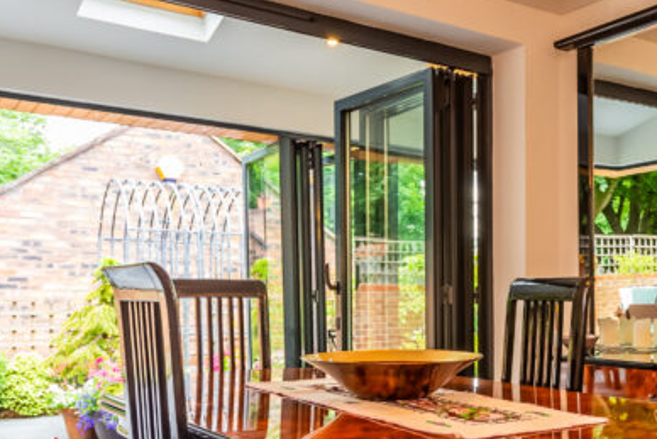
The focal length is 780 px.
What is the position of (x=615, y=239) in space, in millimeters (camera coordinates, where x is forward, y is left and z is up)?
(3421, -1323, -84)

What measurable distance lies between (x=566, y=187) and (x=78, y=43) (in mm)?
2894

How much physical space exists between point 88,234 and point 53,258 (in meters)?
0.41

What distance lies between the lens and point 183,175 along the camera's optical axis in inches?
354

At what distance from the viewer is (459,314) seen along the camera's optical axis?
12.3 ft

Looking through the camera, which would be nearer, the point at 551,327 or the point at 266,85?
the point at 551,327

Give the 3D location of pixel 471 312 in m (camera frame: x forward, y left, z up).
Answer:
(3.78, -0.71, -0.46)

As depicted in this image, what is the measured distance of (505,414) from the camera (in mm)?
1581

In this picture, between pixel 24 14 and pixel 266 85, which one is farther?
pixel 266 85

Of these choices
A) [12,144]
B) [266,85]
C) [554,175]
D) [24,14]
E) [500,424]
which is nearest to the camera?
[500,424]

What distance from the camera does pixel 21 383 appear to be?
25.0 ft

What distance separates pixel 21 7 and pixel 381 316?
91.2 inches

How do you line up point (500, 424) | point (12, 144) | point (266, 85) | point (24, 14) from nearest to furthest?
point (500, 424) < point (24, 14) < point (266, 85) < point (12, 144)

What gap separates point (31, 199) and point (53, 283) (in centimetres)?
85

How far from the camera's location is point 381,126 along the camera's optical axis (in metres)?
4.22

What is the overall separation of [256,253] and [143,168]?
7.09 ft

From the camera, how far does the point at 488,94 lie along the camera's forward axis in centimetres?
389

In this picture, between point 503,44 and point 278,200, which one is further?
point 278,200

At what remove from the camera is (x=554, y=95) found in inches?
149

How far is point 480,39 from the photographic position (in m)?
3.69

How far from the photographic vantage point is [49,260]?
330 inches

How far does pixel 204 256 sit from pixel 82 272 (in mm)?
1502

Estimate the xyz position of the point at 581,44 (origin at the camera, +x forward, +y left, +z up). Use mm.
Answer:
(3618, -1197, 822)
